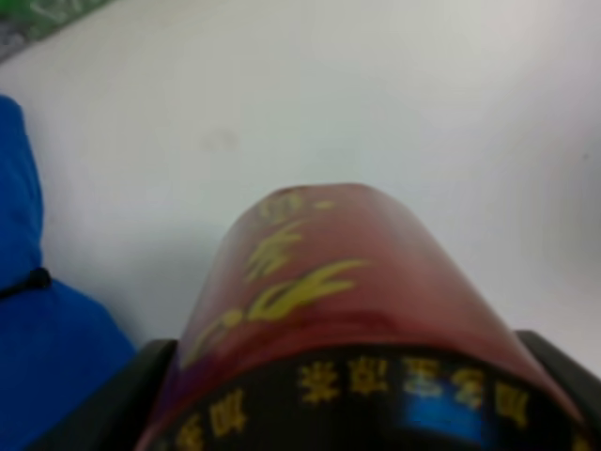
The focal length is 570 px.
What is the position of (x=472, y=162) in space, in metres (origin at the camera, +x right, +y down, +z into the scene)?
(0.078, -0.027, 0.259)

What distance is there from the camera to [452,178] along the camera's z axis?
25.9cm

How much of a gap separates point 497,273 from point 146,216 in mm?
162

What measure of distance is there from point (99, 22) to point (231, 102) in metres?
0.067

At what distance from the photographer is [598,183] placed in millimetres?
259

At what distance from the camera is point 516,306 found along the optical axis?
26.3cm

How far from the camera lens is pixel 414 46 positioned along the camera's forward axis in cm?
25.6

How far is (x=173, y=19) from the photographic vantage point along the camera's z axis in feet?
0.833

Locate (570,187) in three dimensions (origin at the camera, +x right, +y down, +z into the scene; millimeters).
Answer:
(122, -16, 260)

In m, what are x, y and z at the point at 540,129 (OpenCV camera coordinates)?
(0.108, -0.042, 0.258)

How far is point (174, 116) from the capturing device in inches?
10.10

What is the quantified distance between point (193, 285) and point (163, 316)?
0.065 feet

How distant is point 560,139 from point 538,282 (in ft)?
0.213

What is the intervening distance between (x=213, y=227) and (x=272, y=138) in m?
0.049

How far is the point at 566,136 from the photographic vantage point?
25.8cm

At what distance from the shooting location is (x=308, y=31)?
25.5 cm

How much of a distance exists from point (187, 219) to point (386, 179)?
0.302 ft

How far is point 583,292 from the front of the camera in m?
0.263
